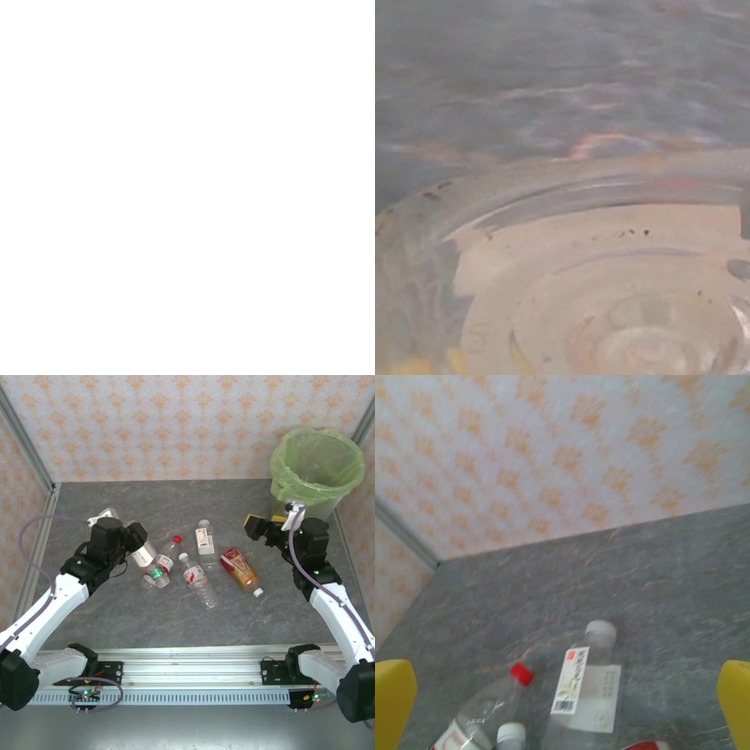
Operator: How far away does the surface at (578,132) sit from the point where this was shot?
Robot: About 0.368 metres
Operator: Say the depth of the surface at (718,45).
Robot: About 0.434 metres
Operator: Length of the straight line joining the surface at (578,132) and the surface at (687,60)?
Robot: About 0.096 metres
